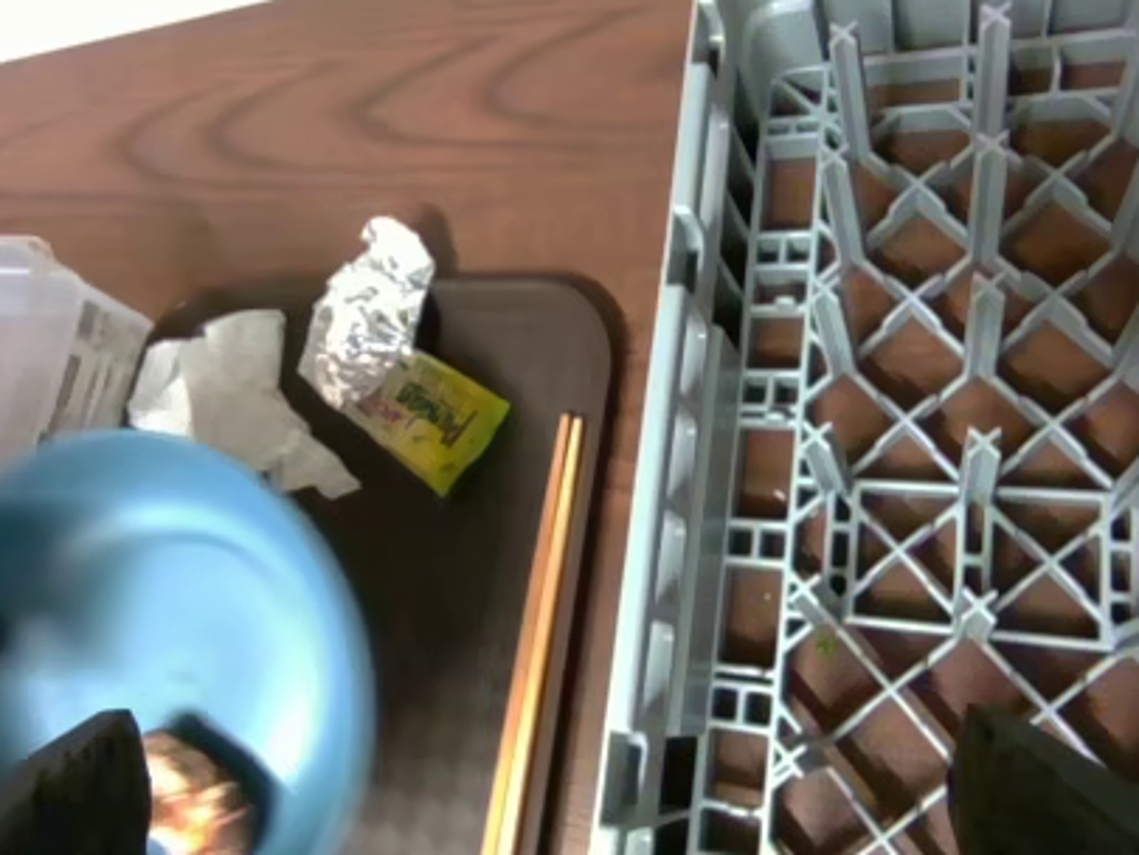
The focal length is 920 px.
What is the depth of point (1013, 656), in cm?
34.0
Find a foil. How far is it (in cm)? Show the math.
Pixel: (364, 316)
Endpoints: (327, 400), (411, 231)
Size in the image = sqrt((411 - 327)^2 + (400 - 231)^2) = 189 px
Actual size ≈ 9.9 cm
Distance from the camera = focal length * actual size / size in the image = 920 * 9.9 / 189 = 48.2 cm
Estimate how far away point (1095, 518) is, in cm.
33.9
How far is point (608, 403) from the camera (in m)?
0.44
